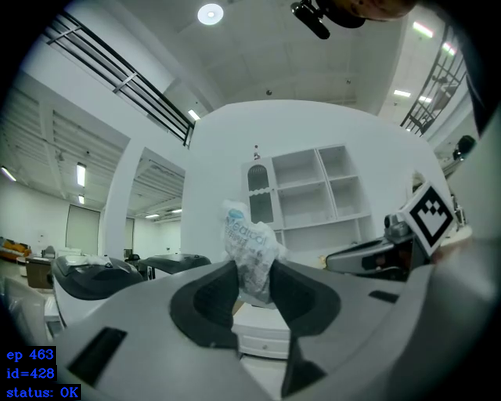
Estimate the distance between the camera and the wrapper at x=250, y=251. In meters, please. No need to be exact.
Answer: 0.1 metres
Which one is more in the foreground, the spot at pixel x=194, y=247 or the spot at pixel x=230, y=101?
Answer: the spot at pixel x=194, y=247
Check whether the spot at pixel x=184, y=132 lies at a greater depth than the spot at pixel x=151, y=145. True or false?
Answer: true
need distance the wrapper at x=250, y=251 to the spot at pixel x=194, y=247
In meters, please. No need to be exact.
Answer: 1.6 metres
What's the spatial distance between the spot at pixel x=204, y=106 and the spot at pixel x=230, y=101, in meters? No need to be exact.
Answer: 1.3 metres
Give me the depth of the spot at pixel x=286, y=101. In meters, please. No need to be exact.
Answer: 1.5 metres
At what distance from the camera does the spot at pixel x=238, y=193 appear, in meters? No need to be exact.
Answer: 1.4 metres
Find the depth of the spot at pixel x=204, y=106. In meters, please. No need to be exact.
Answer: 2.9 metres
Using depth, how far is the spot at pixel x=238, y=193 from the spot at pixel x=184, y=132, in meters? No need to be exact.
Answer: 2.0 metres
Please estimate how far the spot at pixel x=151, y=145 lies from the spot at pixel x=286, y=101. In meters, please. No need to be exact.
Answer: 2.1 metres
